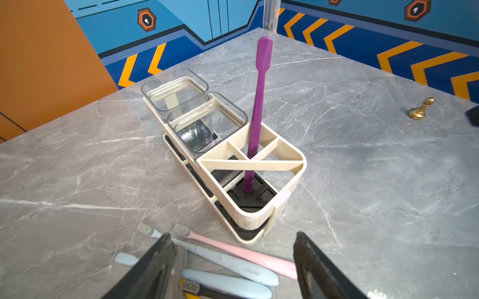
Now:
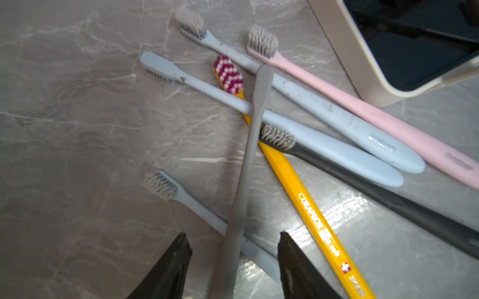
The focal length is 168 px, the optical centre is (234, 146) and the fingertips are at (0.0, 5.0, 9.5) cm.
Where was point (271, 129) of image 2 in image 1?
[186, 283]
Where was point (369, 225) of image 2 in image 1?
out of view
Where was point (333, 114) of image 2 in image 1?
[222, 261]
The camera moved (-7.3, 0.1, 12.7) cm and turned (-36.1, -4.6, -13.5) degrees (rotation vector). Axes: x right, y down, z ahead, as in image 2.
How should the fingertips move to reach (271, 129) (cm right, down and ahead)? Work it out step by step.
Match in image 1: (186, 283)
Lens distortion: small
With the camera's turn undone = (186, 283) rotated by (36.1, 4.6, 13.5) degrees = (196, 145)
Disparity in x = 196 - 271 = -75 px
Pixels from centre = 196 - 234 = -38 px
Depth = (focal length * move right - pixels from centre * move ahead) / disparity = (168 * (-7.3) - (-38) * 12.7) / (-75) = (-1226.4 - (-482.6)) / (-75) = -743.8 / (-75) = 9.9 cm
Right of the camera = (x - centre x) * depth / focal length = (271 - 234) * 9.9 / 168 = 2.2 cm
Down from the camera = (y - centre y) * depth / focal length = (129 - 146) * 9.9 / 168 = -1.0 cm
Offset = (right, down, depth) - fingertips = (2.2, -1.0, 9.9) - (0.0, 5.0, 9.5) = (2.2, -6.0, 0.4) cm
If I closed now, would that point be between the fingertips? no
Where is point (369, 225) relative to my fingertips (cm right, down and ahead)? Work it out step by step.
Match in image 1: out of view, so can't triangulate
Estimated depth ≈ 11.3 cm
Right of the camera ≈ 9.1 cm
Down from the camera ≈ 5.0 cm
Offset = (right, down, depth) - fingertips = (9.1, 5.0, 11.3) - (0.0, 5.0, 9.5) = (9.1, 0.0, 1.8) cm
If I closed now, would that point be between the fingertips? no
